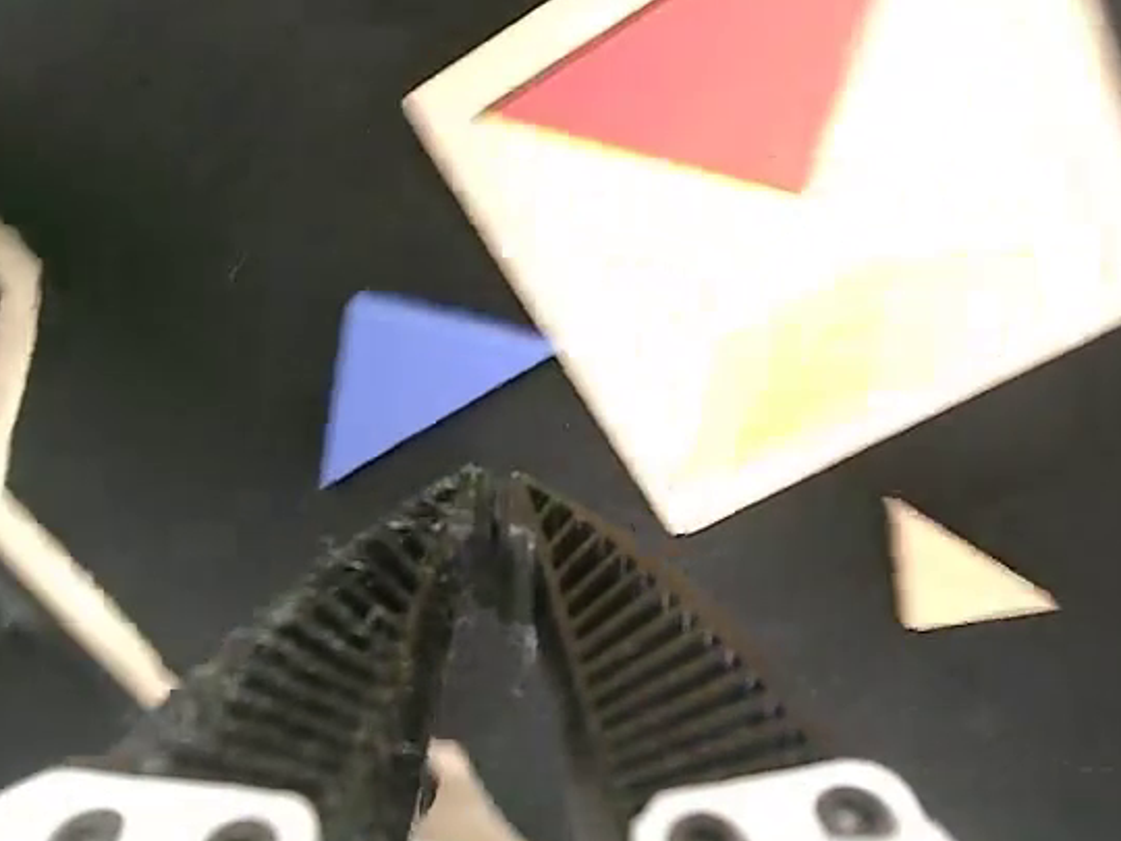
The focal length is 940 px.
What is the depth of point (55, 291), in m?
0.214
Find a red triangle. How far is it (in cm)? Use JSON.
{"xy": [737, 46], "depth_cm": 18.9}
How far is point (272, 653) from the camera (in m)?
0.095
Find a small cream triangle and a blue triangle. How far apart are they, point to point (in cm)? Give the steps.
Small cream triangle: pixel (958, 572), depth ≈ 24.0 cm
Blue triangle: pixel (405, 370), depth ≈ 22.0 cm
Gap across the image ≈ 14.6 cm
Depth gap = 24.0 − 22.0 = 2.0 cm
Distance = √(gap across the image² + depth gap²) = √(14.6² + 2.0²) = 14.7 cm
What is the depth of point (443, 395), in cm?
22.2
